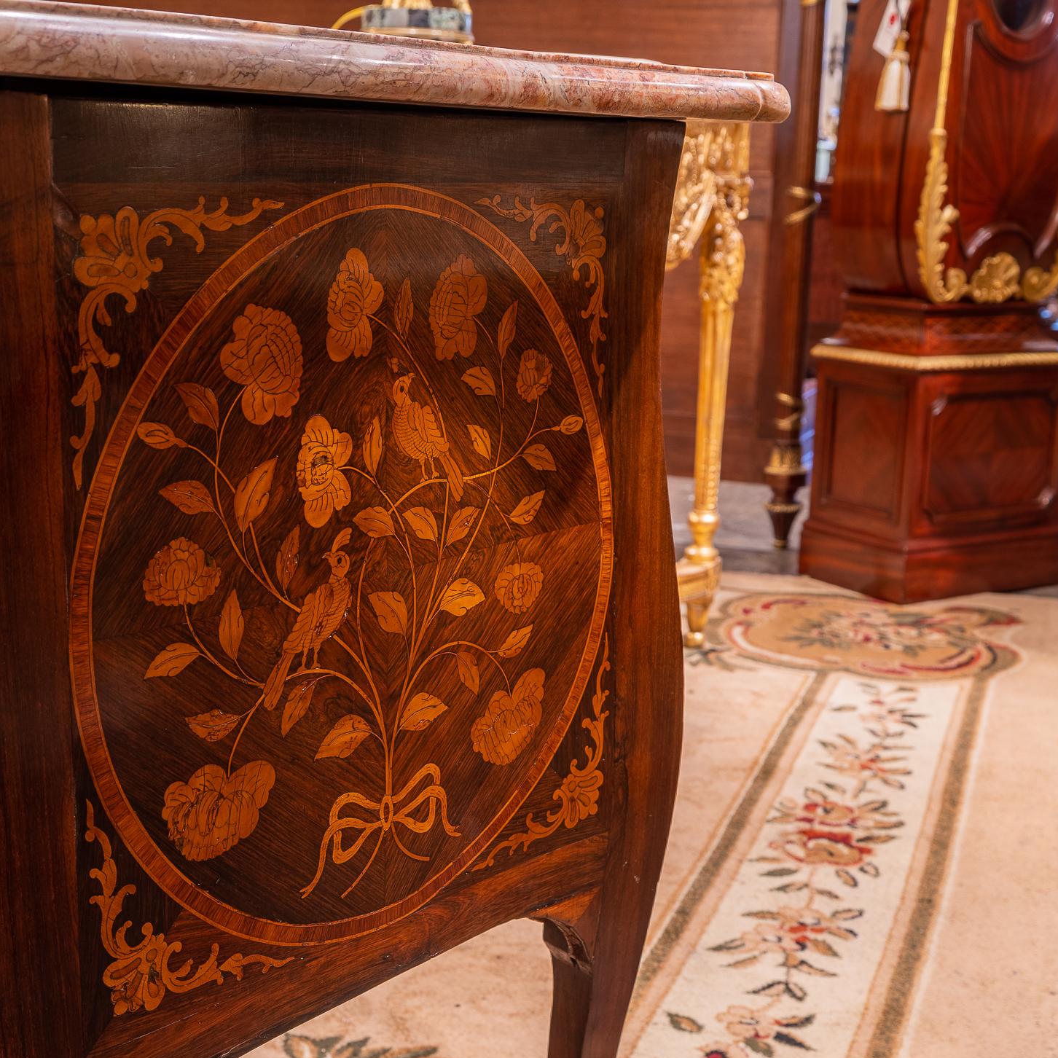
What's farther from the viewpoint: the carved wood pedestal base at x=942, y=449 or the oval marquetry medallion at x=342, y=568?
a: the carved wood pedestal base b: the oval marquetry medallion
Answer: a
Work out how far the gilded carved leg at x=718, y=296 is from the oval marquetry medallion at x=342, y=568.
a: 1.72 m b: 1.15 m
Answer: a
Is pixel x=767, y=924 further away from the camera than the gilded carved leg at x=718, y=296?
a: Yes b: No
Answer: b
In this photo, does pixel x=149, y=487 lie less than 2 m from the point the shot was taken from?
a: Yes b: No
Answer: a
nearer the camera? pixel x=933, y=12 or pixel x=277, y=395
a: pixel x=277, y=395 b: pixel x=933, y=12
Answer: a
